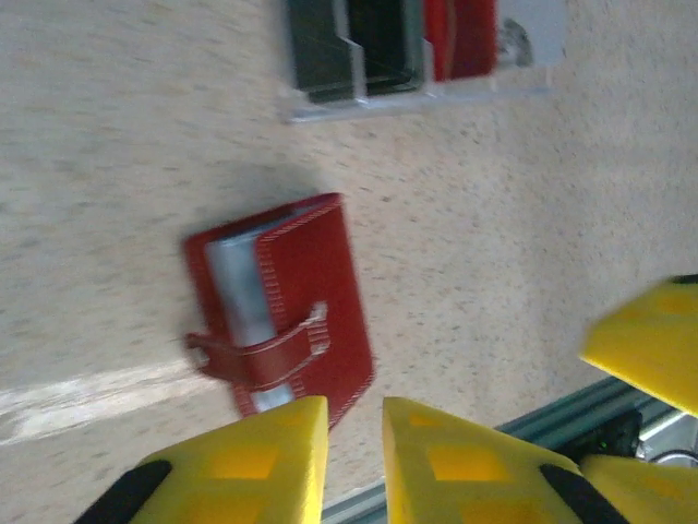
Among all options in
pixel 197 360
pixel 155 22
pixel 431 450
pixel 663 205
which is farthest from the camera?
pixel 663 205

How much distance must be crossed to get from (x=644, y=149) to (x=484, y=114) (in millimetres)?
211

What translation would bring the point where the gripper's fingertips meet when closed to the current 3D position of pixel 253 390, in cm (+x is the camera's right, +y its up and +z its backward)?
(-4.1, -1.9, -8.4)

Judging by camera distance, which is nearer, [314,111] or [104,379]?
[104,379]

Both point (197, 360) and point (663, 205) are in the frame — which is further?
point (663, 205)

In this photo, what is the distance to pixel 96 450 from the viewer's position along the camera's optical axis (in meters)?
0.191

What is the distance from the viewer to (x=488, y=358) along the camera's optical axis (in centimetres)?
32.4

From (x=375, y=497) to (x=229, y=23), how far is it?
0.968 feet

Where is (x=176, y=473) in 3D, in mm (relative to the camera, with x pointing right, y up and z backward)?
(-25, -31, -61)

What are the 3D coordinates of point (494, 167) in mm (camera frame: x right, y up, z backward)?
(99, 63, -287)

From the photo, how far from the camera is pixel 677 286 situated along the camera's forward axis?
14.4 cm

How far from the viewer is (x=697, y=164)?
17.46 inches

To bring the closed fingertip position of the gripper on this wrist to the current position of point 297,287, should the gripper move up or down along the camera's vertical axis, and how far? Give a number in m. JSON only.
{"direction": "up", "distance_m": 0.023}

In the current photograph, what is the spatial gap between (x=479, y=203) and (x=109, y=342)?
0.230m

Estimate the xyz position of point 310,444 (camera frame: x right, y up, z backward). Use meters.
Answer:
(-0.006, -0.030, -0.069)

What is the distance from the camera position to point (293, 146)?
0.693 ft

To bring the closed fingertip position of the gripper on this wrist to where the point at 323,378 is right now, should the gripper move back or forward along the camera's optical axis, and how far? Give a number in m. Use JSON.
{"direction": "forward", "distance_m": 0.106}

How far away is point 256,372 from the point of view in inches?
6.76

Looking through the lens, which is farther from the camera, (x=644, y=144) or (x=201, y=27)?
(x=644, y=144)

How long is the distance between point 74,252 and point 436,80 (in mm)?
170

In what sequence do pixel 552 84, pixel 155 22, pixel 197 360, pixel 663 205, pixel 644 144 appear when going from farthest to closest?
pixel 663 205
pixel 644 144
pixel 552 84
pixel 197 360
pixel 155 22

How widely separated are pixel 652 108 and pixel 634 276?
15.9cm

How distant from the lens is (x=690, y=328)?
0.426ft

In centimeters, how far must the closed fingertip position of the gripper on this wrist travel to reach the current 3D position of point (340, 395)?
12.4

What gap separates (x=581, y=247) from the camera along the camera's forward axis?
0.361m

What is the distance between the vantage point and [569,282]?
362 millimetres

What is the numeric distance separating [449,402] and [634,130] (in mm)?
286
